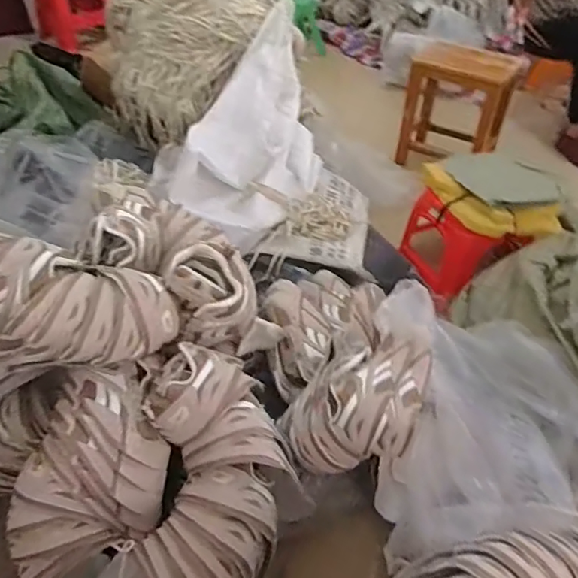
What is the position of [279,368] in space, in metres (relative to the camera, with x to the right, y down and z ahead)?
(-0.019, 0.159, 0.983)

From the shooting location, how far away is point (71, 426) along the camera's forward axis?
741 mm

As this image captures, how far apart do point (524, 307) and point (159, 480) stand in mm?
771

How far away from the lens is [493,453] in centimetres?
84.7

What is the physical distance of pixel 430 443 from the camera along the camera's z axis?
86.9cm

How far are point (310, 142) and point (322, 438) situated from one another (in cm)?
95.7

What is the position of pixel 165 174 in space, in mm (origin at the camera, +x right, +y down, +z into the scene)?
(-356, -331, 1454)

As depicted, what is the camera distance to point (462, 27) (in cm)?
248.0

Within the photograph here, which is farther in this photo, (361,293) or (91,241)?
(361,293)

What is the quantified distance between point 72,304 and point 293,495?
0.465 metres

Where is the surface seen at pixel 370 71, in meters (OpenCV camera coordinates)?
(0.436, -1.162, 2.720)

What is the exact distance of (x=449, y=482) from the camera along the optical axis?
83.2 cm

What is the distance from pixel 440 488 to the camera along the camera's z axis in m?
0.830

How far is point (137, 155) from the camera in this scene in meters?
1.653

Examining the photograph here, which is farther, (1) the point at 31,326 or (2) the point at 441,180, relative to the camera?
(2) the point at 441,180

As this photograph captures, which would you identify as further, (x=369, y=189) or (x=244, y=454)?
(x=369, y=189)

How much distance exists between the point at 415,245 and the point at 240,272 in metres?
0.829

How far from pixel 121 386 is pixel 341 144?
137.6 centimetres

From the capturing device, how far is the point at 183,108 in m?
1.643

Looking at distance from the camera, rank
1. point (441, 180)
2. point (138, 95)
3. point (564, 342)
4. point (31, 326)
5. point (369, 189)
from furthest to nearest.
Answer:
point (369, 189) → point (138, 95) → point (441, 180) → point (564, 342) → point (31, 326)

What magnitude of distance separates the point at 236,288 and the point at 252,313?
67 mm

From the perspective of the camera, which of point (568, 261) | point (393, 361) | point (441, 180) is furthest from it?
point (441, 180)

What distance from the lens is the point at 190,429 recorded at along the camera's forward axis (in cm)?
74.9
